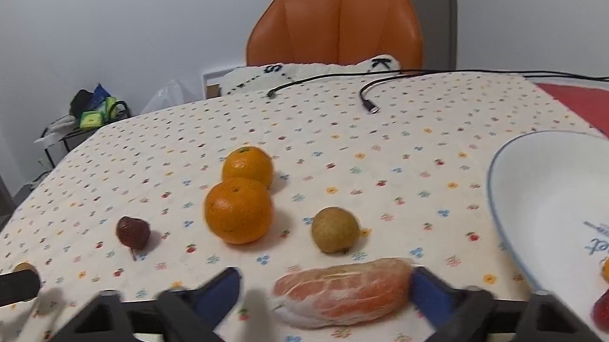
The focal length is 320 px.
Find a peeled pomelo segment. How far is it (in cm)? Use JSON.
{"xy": [345, 294], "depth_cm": 13.7}
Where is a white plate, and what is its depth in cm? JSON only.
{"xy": [564, 193], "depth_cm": 18.9}
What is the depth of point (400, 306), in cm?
15.1
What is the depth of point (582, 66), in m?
0.701
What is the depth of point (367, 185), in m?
0.239
